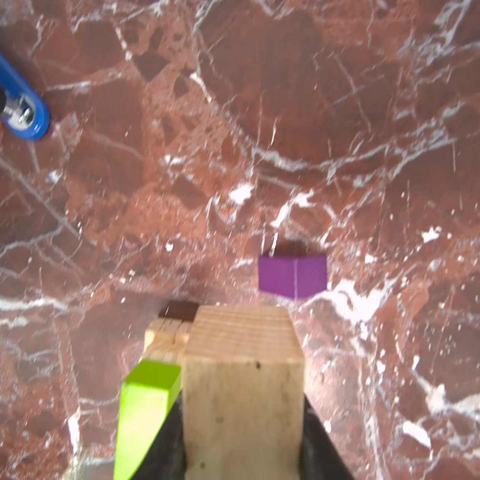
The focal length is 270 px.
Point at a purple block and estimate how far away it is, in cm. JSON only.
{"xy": [294, 277], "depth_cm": 20.3}
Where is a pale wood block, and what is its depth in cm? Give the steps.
Location: (244, 357)
Edges: (182, 393), (303, 393)
Span in the image = 303 - 182 = 121 px
Physical span: about 2.9 cm
Depth = focal length * physical span / span in the image = 270 * 2.9 / 121 = 6.5 cm
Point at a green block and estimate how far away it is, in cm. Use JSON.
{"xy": [150, 391], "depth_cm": 15.9}
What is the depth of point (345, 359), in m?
0.234
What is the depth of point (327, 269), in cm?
23.0
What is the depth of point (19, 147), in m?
0.252
